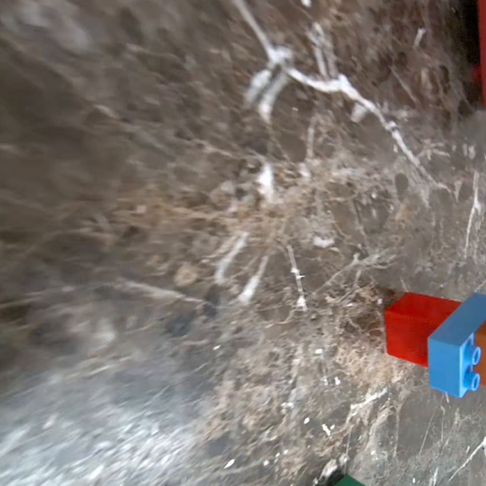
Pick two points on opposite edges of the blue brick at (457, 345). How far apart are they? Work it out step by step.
Physical span: about 6.4 cm
Edges: (444, 392), (473, 294)
Span in the image = sqrt((473 - 444)^2 + (392 - 294)^2) = 102 px
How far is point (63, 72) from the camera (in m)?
0.111
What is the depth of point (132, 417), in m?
0.141
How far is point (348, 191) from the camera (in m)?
0.210
